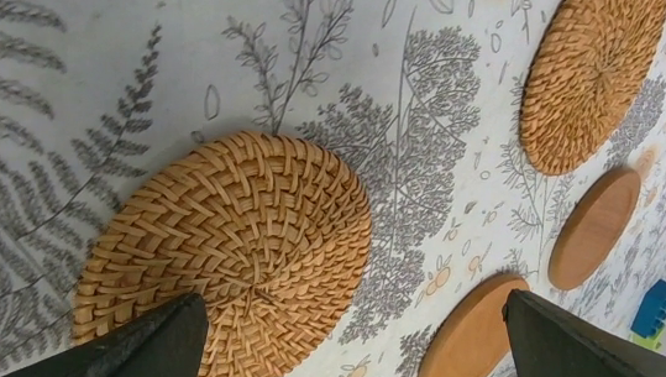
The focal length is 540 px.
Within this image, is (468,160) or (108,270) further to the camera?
(468,160)

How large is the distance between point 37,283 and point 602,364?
12.2 cm

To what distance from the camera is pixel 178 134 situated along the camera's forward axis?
0.133m

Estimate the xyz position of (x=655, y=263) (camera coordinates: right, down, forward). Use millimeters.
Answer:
(325, 75, 516)

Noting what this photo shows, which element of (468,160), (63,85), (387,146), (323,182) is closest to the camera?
(63,85)

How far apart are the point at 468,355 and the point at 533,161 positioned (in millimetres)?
120

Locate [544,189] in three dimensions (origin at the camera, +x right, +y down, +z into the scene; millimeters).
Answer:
(111, 1, 276)

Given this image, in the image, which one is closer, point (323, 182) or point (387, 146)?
point (323, 182)

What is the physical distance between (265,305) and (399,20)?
9.5 cm

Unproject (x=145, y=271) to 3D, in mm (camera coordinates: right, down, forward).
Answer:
(-47, 21, 135)

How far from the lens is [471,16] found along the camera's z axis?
0.181 meters

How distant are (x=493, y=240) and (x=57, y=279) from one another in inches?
7.88

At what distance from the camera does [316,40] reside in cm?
14.6

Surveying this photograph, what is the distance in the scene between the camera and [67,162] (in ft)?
0.391

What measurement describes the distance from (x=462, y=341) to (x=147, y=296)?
0.194m

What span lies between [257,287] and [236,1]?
7.8 centimetres

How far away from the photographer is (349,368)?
231 mm

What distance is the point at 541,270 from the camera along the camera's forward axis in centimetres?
32.4

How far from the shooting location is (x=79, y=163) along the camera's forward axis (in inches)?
4.75

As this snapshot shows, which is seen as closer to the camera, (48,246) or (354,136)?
(48,246)

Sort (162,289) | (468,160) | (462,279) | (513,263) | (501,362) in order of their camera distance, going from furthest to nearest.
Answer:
(501,362) > (513,263) > (462,279) > (468,160) > (162,289)

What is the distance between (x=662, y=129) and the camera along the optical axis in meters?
0.349

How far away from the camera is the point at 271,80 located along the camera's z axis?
143 millimetres
